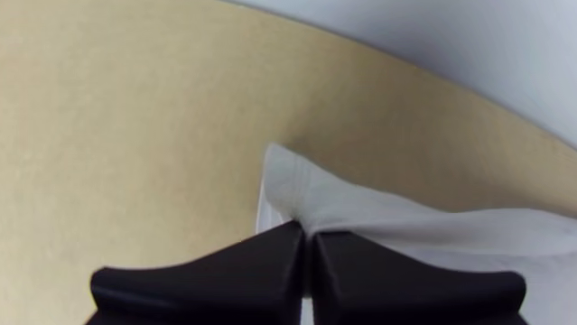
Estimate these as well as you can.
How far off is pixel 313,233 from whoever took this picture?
9.1 centimeters

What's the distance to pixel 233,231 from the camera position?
16.4 centimeters

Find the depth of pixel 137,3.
18.8 centimeters

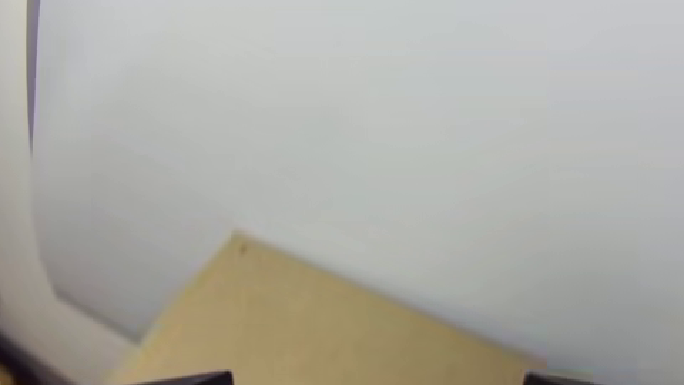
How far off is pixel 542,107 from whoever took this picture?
44.2 centimeters

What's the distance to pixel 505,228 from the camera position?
51.1 centimeters

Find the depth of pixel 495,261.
53.4 centimeters

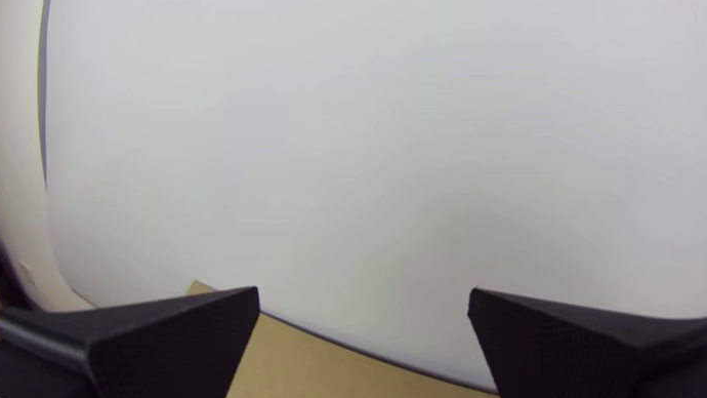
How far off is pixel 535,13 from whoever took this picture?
29.1 centimeters

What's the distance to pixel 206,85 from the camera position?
38.4 centimeters

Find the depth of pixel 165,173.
45.7 centimeters

